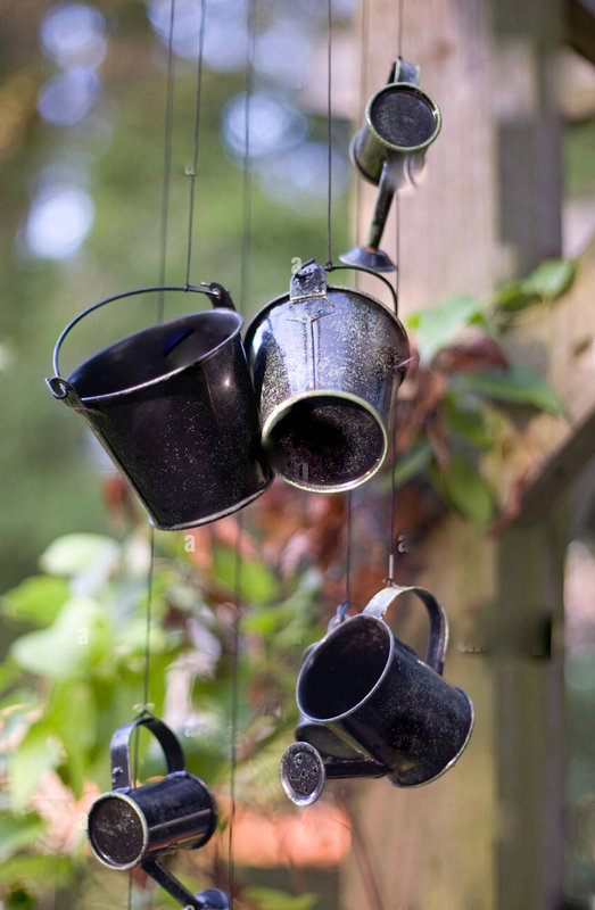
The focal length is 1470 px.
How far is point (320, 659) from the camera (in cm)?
49.7
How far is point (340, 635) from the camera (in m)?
0.495
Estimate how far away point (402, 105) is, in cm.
48.5
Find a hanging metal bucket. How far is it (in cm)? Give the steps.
Pixel: (174, 411)
Opposite edges: (124, 295), (220, 515)
Size in pixels = √((220 − 124)² + (515 − 295)²) = 240 px
Actual size ≈ 7.6 cm
Distance from the camera = focal length × actual size ÷ size in pixels = 1470 × 7.6 ÷ 240 = 46.5 cm
